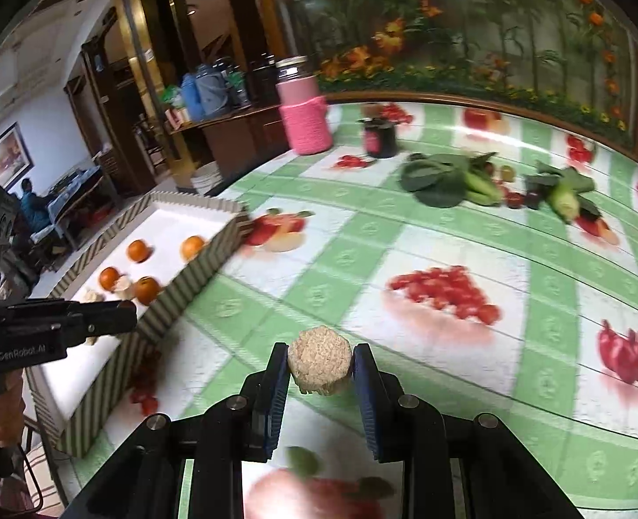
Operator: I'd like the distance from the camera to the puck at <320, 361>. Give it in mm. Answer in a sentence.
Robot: The camera sees the puck at <320, 361> at a depth of 106 millimetres.
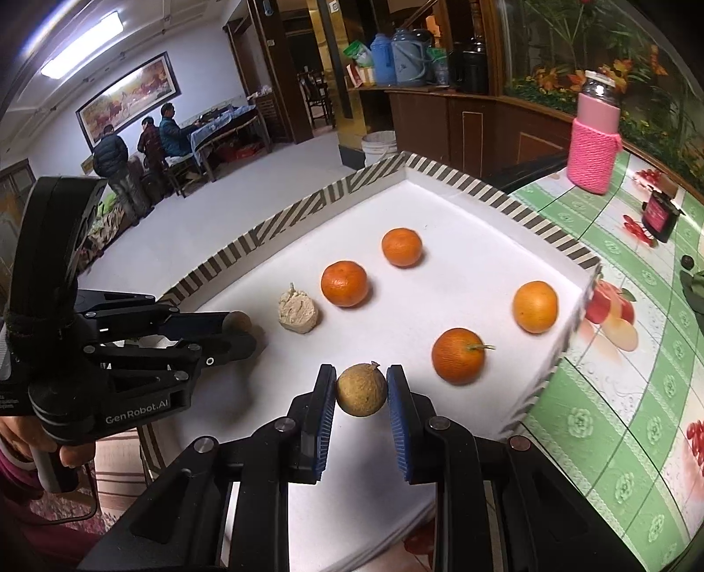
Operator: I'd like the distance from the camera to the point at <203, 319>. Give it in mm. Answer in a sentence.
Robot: The camera sees the point at <203, 319> at a depth of 162 millimetres.
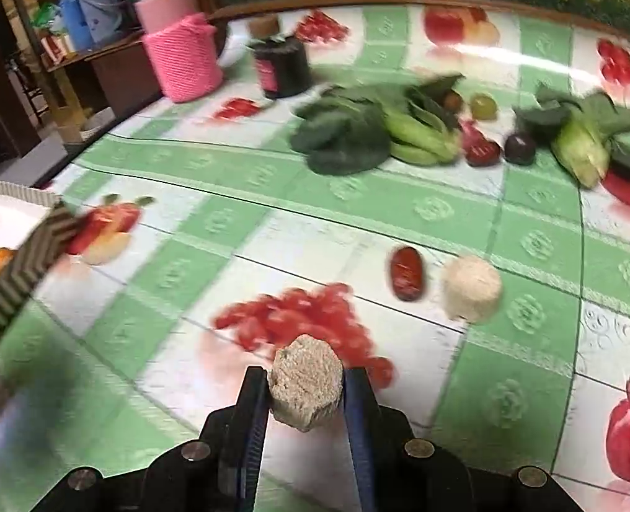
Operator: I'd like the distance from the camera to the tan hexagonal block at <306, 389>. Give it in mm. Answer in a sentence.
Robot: The camera sees the tan hexagonal block at <306, 389> at a depth of 110 millimetres.
